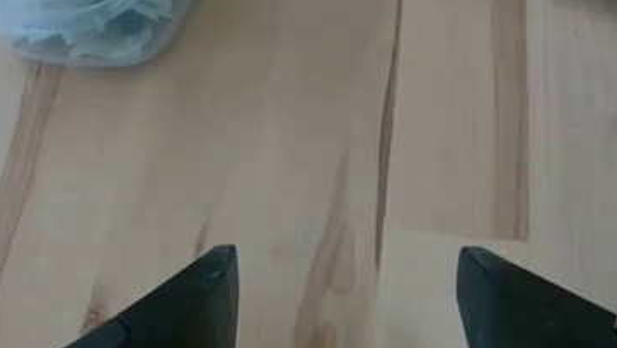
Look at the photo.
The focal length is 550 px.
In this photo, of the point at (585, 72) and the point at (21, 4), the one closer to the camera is the point at (21, 4).
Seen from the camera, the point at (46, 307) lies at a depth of 16.9 centimetres.
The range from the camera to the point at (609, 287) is 15.8 centimetres.
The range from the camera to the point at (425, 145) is 17.9 centimetres.
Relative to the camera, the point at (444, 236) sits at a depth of 16.8 centimetres.
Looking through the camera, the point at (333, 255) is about 16.9 centimetres away.
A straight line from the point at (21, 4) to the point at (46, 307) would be 9.1 centimetres long.
